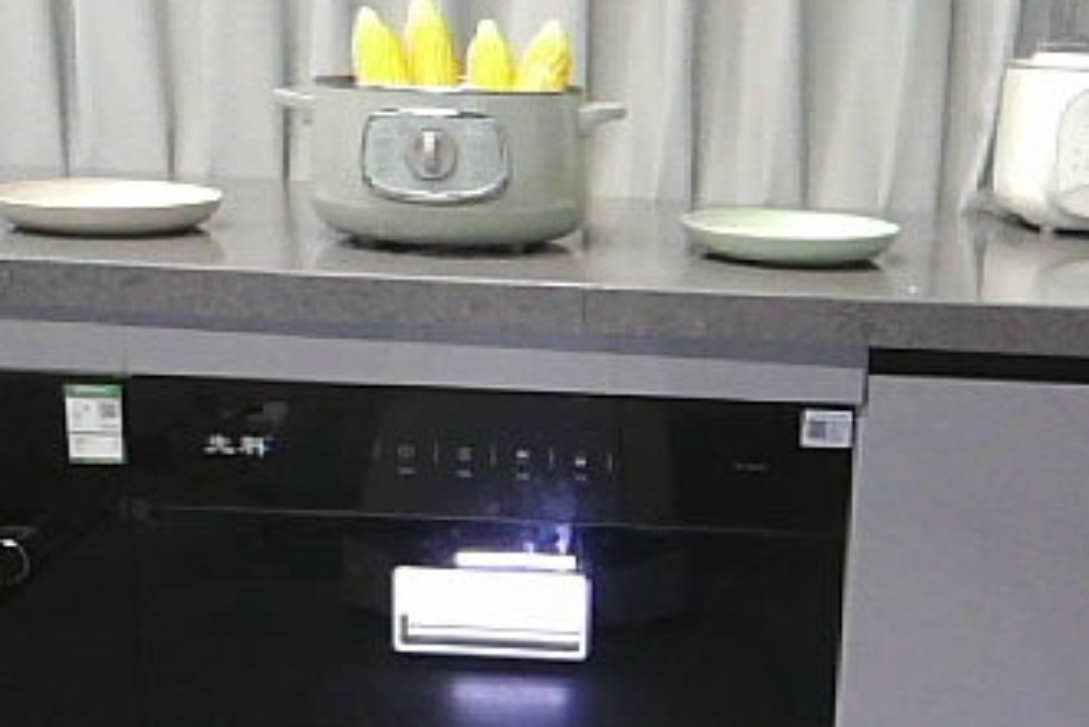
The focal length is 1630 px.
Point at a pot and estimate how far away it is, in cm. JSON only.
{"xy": [422, 166], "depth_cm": 133.6}
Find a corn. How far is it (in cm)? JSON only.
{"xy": [376, 50], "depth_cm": 147.1}
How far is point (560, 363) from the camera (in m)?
1.30
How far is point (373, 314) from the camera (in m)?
1.28
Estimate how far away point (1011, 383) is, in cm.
130.2
